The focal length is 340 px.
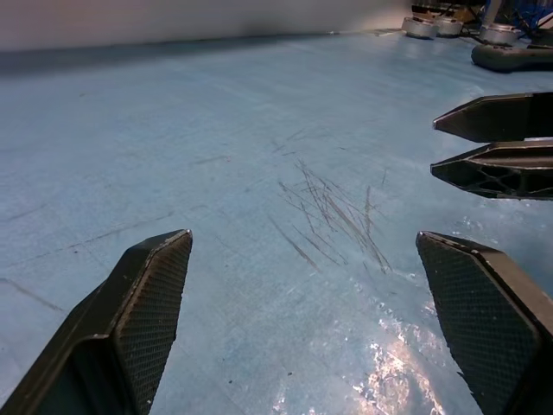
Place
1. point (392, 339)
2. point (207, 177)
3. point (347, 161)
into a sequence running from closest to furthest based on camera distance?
point (392, 339) → point (207, 177) → point (347, 161)

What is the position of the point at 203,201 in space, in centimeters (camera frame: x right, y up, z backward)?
(-4.8, 0.5, -22.5)

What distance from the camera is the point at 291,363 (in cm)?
13.9

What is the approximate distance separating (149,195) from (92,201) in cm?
3.5

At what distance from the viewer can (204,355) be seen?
139 millimetres

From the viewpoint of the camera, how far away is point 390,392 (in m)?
0.132

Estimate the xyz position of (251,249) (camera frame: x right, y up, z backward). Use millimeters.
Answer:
(-14, -23, -192)

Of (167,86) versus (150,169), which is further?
(167,86)

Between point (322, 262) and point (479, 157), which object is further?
point (322, 262)

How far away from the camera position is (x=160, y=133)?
0.301 metres

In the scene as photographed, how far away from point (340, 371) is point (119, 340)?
103 millimetres

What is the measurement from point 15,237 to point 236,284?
12.7 centimetres

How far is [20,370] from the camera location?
0.129m

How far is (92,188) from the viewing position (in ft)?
0.745

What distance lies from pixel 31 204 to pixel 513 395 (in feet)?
0.814

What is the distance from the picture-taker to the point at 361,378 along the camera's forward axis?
0.136m

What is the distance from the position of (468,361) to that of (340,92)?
0.412 meters

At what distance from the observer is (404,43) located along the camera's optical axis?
80.2cm

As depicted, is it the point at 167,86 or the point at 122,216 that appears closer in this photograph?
the point at 122,216

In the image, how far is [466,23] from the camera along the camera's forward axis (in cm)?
95.6

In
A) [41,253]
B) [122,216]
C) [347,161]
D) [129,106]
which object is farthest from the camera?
[129,106]

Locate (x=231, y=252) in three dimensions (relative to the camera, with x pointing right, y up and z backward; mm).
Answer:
(-25, -24, -188)

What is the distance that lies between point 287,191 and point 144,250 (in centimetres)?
16.6
